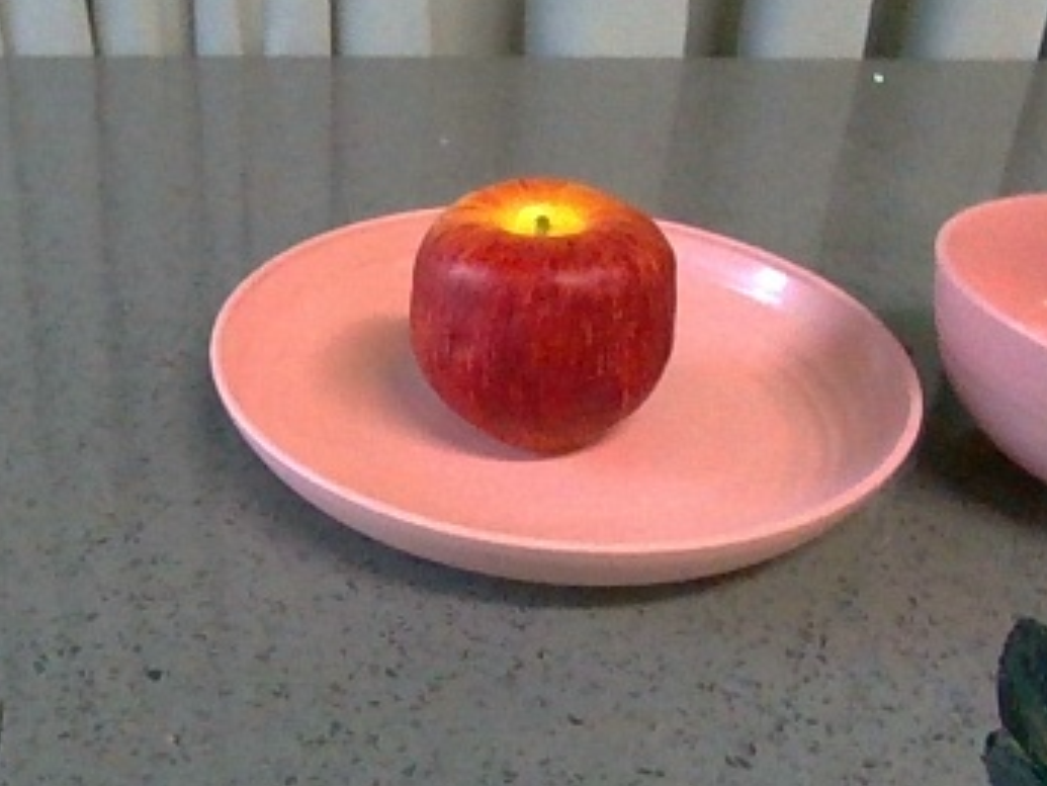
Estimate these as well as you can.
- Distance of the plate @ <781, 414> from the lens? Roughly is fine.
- It's about 14 in away.
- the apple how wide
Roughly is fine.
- 3 in
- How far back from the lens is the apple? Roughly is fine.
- The depth is 12 in.
